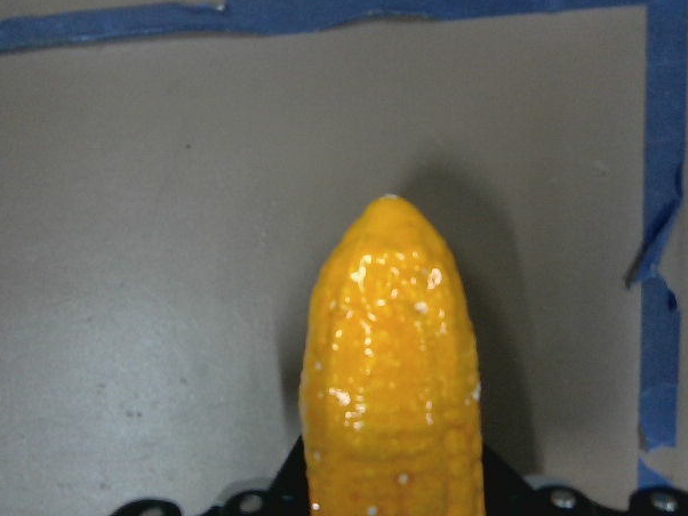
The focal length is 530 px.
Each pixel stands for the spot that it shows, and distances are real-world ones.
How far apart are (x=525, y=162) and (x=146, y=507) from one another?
0.116 m

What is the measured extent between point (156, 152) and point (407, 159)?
0.065 m

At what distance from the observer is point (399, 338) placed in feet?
0.353

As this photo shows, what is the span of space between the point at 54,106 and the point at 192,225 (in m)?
0.046

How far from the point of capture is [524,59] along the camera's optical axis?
129 millimetres

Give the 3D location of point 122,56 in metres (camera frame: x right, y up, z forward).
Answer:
(-0.056, 0.051, 0.134)

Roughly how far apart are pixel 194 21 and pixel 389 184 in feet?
0.206

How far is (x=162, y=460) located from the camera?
0.498ft

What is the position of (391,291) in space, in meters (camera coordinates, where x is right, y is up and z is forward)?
(0.010, -0.007, 0.109)

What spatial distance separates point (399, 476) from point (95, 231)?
0.099 meters

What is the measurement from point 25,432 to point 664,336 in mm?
179

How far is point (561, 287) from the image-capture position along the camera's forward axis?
0.138 meters

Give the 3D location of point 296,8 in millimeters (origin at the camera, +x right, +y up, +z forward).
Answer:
(-12, 61, 130)

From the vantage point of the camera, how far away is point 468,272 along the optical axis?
0.138 metres

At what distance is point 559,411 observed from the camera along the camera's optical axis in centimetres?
14.3

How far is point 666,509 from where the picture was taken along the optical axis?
0.101m

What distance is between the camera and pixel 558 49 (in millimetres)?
128

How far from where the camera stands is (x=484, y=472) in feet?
0.417
